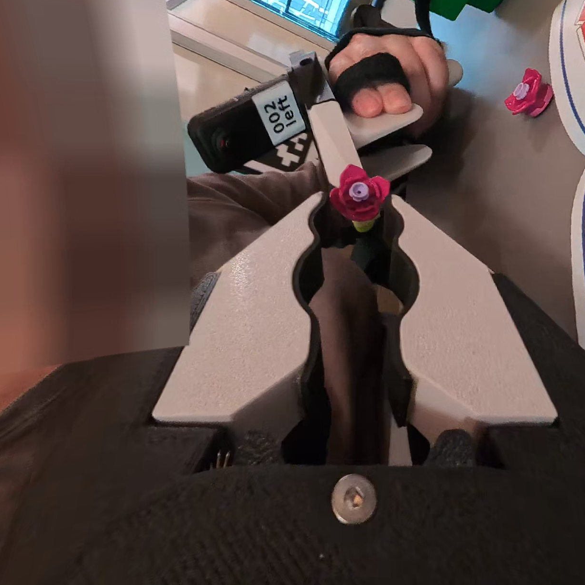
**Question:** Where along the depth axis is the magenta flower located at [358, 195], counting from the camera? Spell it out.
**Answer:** Five inches.

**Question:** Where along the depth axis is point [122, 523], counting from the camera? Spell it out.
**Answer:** Two inches.

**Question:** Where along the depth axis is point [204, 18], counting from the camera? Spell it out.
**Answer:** One hundred twenty-seven inches.

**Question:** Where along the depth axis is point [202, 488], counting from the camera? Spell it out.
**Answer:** Two inches.

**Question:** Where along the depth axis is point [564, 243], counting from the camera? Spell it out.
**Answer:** Five inches.

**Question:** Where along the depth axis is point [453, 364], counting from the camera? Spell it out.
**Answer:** Three inches.

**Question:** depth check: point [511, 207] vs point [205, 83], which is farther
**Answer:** Point [205, 83].

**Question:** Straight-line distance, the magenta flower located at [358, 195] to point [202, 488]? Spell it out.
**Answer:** Four inches.

